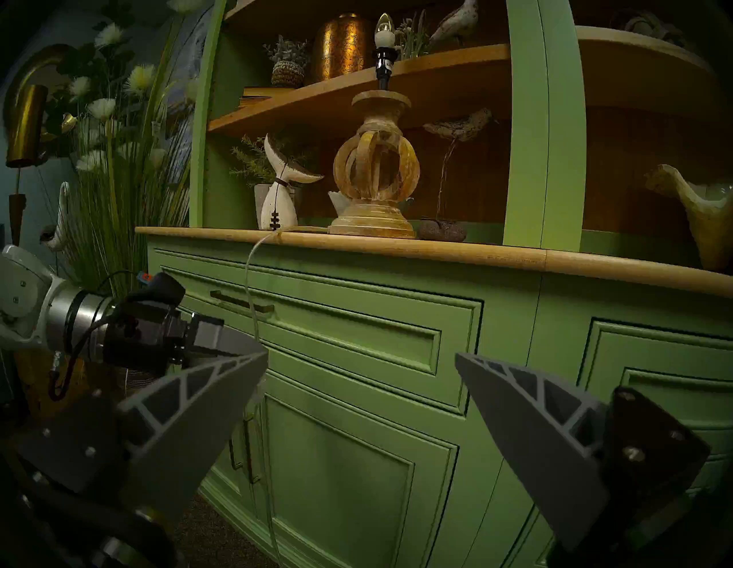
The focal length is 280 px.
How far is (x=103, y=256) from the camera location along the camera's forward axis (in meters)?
1.006

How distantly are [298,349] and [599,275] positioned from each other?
392mm

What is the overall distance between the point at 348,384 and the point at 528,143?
422 millimetres

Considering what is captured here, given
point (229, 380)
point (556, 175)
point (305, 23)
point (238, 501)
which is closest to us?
point (229, 380)

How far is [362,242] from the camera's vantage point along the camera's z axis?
1.063ft

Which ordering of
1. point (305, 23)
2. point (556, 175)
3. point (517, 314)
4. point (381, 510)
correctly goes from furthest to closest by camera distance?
point (305, 23), point (381, 510), point (556, 175), point (517, 314)

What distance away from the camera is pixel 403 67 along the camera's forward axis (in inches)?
17.78

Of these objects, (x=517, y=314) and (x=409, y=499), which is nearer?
(x=517, y=314)

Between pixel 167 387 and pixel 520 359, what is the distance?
0.298 metres

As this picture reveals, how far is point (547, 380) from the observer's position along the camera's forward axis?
7.4cm

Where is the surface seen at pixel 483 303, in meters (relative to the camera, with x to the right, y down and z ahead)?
(0.127, 0.023, 0.284)

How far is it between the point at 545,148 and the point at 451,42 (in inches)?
15.97

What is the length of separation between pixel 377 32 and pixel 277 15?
582 mm

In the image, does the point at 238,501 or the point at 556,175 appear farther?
the point at 238,501

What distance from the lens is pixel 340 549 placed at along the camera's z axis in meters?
0.456

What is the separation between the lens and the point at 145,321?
0.259 meters

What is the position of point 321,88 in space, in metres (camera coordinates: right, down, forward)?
(-0.083, -0.406, 0.547)

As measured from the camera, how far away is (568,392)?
6.6 cm

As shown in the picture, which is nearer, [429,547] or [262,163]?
[429,547]

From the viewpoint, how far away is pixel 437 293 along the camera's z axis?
1.016 ft

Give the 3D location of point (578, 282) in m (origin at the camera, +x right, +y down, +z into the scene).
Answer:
(0.201, 0.001, 0.235)

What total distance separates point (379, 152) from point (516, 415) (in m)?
0.417

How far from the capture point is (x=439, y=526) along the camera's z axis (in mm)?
336
